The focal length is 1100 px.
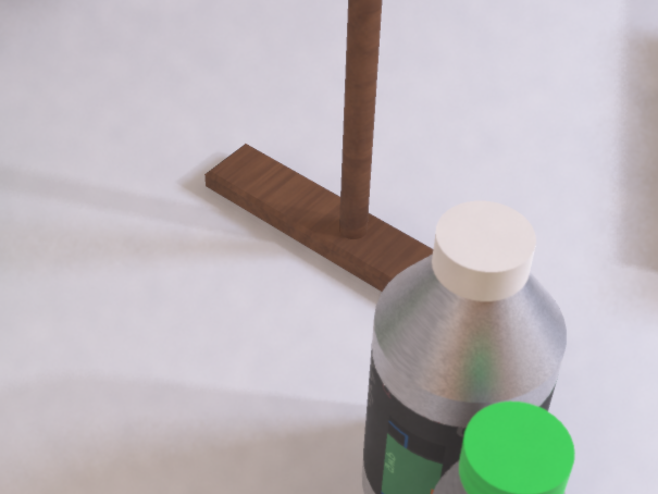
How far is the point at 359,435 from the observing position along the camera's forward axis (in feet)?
1.451

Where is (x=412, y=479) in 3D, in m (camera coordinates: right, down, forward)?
(0.029, 0.080, 0.378)

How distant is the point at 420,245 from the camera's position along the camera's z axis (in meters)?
0.500

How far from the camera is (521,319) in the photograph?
33.7cm

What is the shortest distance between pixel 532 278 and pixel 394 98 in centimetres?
26.2

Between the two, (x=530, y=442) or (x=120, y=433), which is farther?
(x=120, y=433)

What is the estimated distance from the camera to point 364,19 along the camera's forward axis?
16.37 inches

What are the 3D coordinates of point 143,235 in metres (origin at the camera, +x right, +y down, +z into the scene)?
(-0.088, -0.005, 0.518)

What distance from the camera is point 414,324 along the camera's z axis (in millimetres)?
343

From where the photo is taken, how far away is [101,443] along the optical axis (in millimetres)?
437

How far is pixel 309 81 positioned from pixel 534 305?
29.2 cm

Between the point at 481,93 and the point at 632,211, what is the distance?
0.111 m

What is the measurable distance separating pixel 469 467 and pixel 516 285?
61mm

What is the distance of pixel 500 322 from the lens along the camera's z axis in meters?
0.334

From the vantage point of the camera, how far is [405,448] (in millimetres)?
369

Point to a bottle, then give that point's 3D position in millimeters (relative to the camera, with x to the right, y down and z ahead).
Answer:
(454, 354), at (38, 33, 336)
